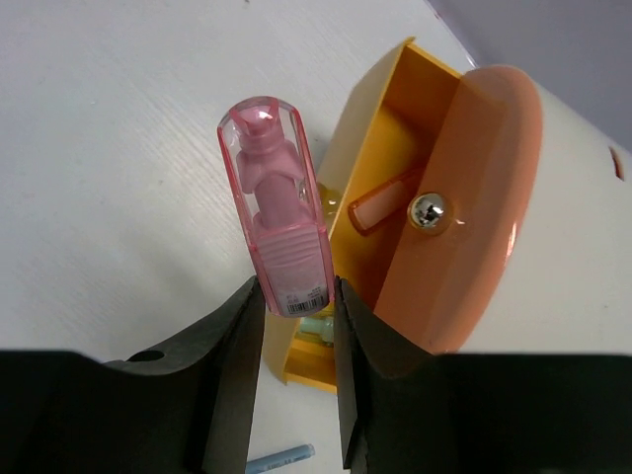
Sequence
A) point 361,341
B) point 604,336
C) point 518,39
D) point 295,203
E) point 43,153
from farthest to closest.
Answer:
point 518,39
point 43,153
point 604,336
point 295,203
point 361,341

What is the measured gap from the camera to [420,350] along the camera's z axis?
3.17 inches

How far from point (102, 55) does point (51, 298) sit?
22.0cm

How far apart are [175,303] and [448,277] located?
267mm

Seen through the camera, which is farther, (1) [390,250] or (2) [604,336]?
(1) [390,250]

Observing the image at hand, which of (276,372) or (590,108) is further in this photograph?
(590,108)

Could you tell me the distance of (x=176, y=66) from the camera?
363 mm

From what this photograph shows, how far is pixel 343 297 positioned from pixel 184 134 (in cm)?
30.1

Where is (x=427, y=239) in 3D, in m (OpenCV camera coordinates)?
(0.059, -0.002, 0.205)

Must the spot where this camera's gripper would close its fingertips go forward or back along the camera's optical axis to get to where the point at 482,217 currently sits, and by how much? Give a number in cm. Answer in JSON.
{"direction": "forward", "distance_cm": 2.5}

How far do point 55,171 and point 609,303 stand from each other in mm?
405

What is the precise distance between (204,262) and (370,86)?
0.715 feet

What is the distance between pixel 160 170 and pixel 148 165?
0.01 metres

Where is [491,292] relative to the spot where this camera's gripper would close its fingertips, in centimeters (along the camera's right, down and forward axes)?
(7.8, 0.4, 0.9)

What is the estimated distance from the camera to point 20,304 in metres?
0.32

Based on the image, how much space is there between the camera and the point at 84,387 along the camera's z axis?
0.115ft

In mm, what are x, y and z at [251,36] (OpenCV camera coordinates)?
(-65, -206, 383)

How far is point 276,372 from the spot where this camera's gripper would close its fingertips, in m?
0.09

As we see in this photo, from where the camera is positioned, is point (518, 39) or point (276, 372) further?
point (518, 39)

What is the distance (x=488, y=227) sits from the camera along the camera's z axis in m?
0.17

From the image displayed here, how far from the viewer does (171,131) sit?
0.36 metres

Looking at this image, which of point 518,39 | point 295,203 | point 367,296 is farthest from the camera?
point 518,39

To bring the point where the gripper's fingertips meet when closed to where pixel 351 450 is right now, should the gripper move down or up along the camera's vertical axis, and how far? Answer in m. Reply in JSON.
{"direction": "down", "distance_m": 0.021}

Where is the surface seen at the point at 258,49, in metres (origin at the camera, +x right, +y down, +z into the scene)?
(-0.058, -0.193, 0.385)

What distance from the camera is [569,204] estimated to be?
17.1 cm

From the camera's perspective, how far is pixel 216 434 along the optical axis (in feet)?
0.23

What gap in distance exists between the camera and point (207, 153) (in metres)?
0.37
